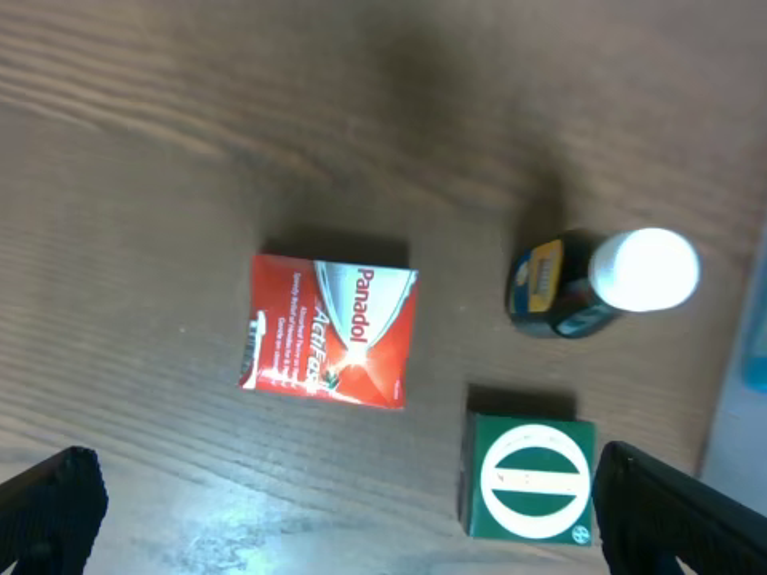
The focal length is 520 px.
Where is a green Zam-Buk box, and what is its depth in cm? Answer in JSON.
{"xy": [529, 456], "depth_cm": 26.6}
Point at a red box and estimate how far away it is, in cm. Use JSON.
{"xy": [326, 350], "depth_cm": 25.9}
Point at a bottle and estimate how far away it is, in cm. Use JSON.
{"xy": [585, 278], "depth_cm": 21.4}
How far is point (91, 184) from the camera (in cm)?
29.6
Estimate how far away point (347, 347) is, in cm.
26.0
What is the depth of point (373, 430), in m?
0.29
